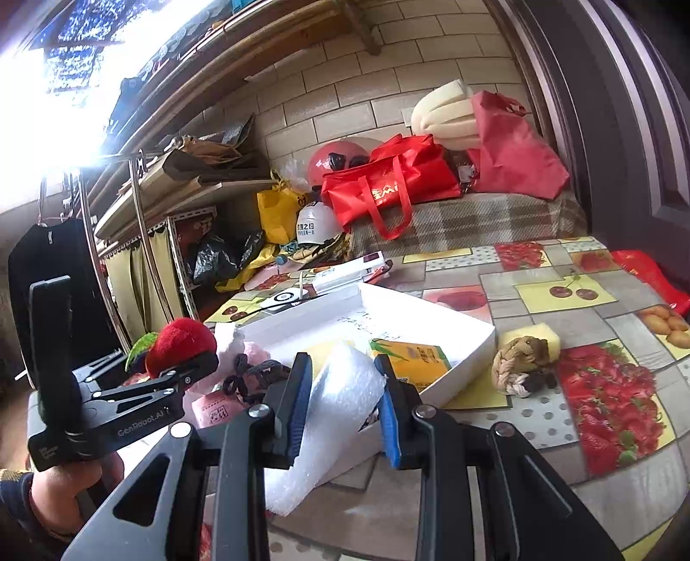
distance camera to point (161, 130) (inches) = 44
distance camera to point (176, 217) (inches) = 39
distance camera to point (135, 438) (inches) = 4
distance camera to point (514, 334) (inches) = 9
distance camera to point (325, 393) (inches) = 4
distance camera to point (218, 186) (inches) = 32
